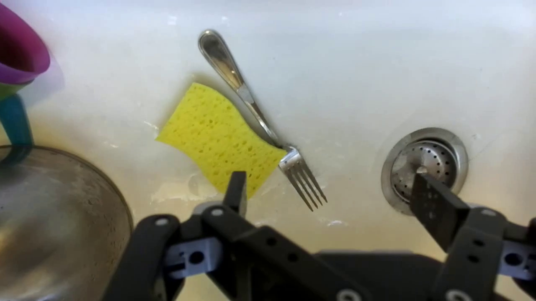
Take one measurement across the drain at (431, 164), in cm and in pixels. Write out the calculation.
True span ≈ 11.1 cm
Opposite edges: (382, 188), (464, 148)
Span in the image = sqrt((464 - 382)^2 + (188 - 148)^2) = 91 px
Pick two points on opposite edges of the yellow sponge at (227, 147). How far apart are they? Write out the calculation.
True span ≈ 12.0 cm
Opposite edges: (177, 107), (265, 179)
Span in the image = sqrt((265 - 177)^2 + (179 - 107)^2) = 114 px
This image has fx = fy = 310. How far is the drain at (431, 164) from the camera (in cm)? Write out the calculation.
Distance = focal length * true span / span in the image = 310 * 11.1 / 91 = 37.8 cm
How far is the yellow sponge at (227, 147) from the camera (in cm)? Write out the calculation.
Distance = focal length * true span / span in the image = 310 * 12.0 / 114 = 32.6 cm
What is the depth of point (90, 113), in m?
0.306
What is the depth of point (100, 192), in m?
0.295
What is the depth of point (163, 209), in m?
0.342
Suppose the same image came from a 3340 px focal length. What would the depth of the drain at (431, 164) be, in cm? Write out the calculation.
Distance = focal length * true span / span in the image = 3340 * 11.1 / 91 = 407.4 cm
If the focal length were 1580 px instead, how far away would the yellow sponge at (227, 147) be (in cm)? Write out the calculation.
Distance = focal length * true span / span in the image = 1580 * 12.0 / 114 = 166.3 cm
